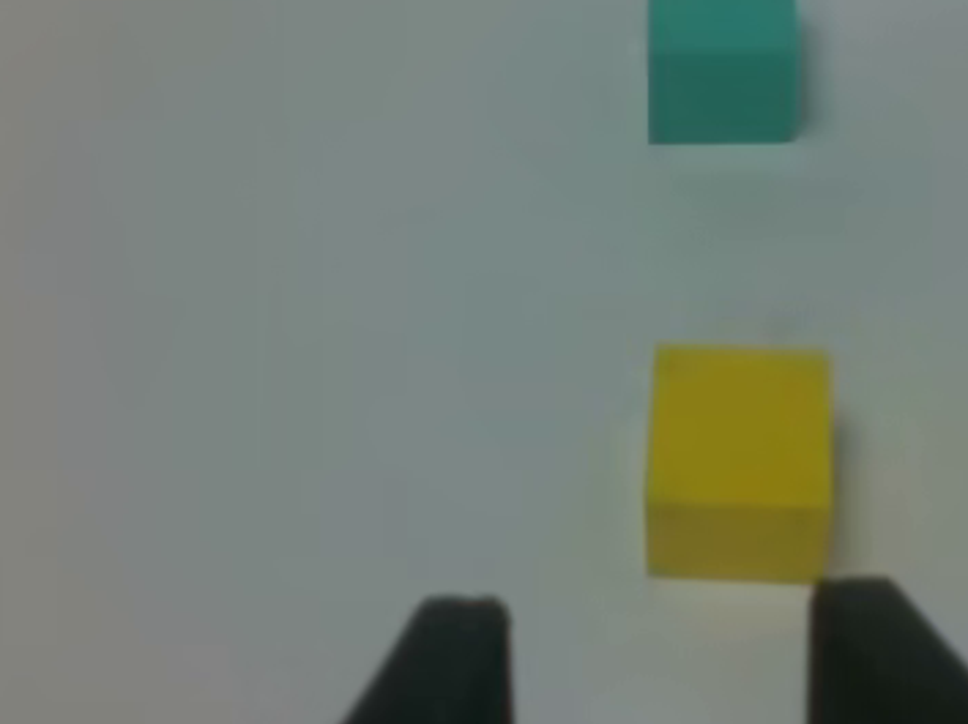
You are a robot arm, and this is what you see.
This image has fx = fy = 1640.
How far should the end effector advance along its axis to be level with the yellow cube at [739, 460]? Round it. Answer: About 20 cm.
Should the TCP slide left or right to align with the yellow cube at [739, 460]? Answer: Confirmed: right.
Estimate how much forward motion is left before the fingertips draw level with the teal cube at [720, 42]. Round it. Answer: About 30 cm along the axis.
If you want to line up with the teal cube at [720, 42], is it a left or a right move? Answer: Looks like right.
